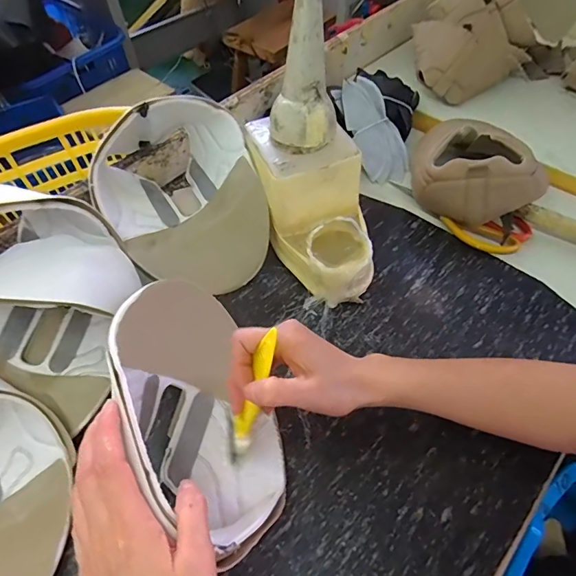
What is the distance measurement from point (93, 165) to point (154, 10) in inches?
82.25

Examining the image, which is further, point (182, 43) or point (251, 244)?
point (182, 43)

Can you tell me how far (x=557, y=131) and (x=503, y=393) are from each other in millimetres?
490

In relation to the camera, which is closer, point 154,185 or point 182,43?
point 154,185

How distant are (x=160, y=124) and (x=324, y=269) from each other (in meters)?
0.259

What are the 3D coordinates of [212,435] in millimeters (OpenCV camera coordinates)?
(-67, 132, 376)

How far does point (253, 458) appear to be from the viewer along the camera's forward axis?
0.364 m

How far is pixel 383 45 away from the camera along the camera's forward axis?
745 millimetres

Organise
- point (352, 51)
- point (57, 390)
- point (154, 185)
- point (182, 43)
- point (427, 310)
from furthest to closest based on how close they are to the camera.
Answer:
point (182, 43)
point (352, 51)
point (154, 185)
point (427, 310)
point (57, 390)

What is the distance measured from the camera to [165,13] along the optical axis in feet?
6.617

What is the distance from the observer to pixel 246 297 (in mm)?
480

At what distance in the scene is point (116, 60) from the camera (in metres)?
1.381

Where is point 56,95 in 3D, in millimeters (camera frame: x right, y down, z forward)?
(-673, -559, 1222)

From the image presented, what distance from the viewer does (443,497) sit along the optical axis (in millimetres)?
352

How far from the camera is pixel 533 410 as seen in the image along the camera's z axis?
324 mm

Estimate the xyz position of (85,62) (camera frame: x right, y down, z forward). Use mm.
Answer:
(-619, -690, 1284)

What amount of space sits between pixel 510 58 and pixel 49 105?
1.199 metres

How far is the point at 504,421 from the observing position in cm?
33.2

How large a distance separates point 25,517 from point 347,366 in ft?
0.940

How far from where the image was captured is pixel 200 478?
359 mm

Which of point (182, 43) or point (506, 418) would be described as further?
point (182, 43)

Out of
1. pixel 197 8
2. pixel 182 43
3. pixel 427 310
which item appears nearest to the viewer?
pixel 427 310

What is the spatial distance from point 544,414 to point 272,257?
12.46 inches
